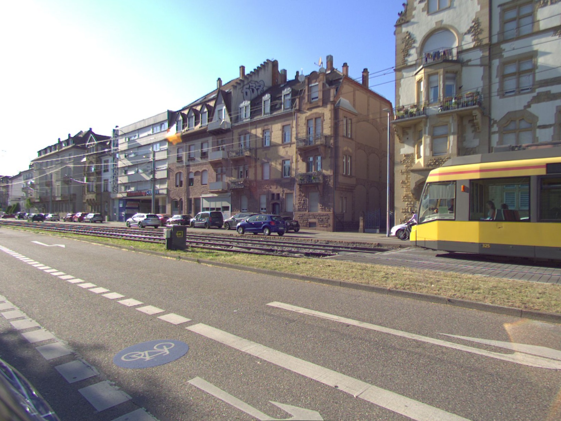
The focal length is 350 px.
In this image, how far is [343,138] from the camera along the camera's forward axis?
3187 centimetres

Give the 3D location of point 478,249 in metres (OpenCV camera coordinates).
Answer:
(6.04, 1.16, 10.42)

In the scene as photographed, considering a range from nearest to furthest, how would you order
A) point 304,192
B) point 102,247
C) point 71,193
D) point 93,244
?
point 102,247 → point 93,244 → point 304,192 → point 71,193

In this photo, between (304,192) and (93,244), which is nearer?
(93,244)

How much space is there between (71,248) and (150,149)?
42464mm

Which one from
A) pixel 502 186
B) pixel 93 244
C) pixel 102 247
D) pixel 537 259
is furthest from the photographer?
pixel 93 244

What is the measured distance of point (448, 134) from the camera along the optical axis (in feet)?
76.6

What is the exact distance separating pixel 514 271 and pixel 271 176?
29.4 metres

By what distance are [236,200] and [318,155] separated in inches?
494

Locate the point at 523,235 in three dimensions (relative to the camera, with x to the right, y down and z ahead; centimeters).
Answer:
(685, 70, 955)

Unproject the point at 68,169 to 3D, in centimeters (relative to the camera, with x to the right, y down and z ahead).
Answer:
(-4716, -891, 8031)

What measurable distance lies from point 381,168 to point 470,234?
28.6 metres

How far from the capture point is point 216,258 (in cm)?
1005

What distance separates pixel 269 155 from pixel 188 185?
15.8 m

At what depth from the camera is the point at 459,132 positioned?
2370 cm

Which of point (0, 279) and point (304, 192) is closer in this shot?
point (0, 279)

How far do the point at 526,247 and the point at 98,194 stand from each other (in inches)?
2809

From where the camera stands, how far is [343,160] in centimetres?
3239

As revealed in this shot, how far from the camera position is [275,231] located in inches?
895

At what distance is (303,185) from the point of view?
32.5 meters

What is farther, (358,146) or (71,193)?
(71,193)

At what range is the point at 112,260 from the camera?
1107cm

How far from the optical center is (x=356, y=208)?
112 ft
